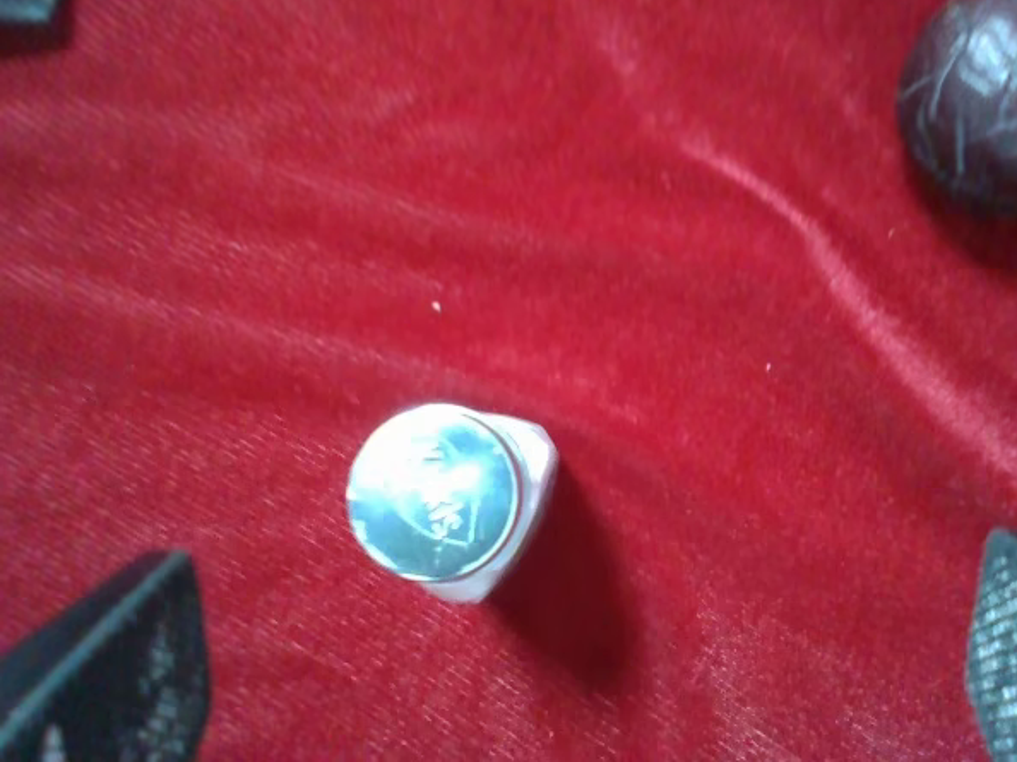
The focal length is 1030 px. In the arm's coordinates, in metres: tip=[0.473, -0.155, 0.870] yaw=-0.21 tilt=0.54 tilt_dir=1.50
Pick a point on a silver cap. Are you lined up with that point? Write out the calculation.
Silver cap: pixel (435, 483)
Going straight down, the gripper lands at: (610, 558)
Offset right in the image ≈ -0.029 m
Offset up in the image ≈ 0.017 m
Image right, in the arm's axes = (cos(yaw), sin(yaw)) = (cos(-0.21), sin(-0.21)) = (0.978, -0.208)
Image up, in the arm's axes = (-sin(yaw), cos(yaw)) = (0.208, 0.978)
Move = offset right * image right + offset up * image up = -0.029 * (0.978, -0.208) + 0.017 * (0.208, 0.978) = (-0.025, 0.023) m
New position = tip + move = (0.473, -0.155) + (-0.025, 0.023) = (0.448, -0.132) m
Distance to move = sqrt((-0.025)^2 + 0.023^2) = 0.034 m
Lined up (within 0.02 m)? 0.034 >= 0.02, so no
